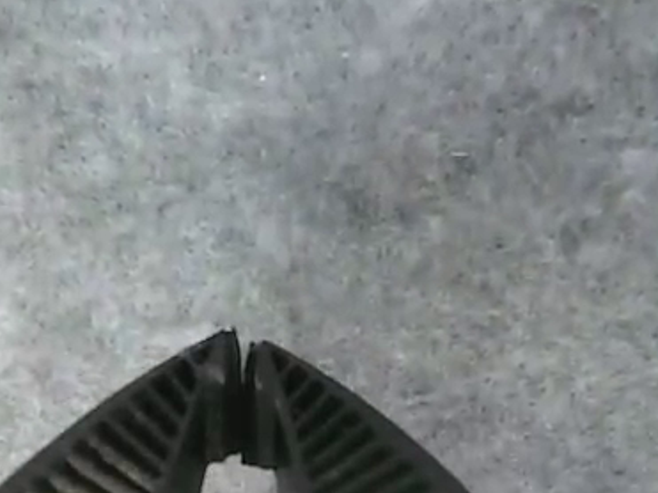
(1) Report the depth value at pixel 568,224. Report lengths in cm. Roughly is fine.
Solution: 15 centimeters.
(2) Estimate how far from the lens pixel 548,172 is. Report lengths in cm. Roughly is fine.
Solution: 15 centimeters.
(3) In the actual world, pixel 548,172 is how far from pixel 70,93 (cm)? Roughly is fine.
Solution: 9 centimeters.
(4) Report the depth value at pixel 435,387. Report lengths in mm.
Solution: 149 millimeters.
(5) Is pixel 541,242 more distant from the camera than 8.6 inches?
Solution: Nope.
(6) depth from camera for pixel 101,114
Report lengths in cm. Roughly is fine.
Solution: 14 centimeters.
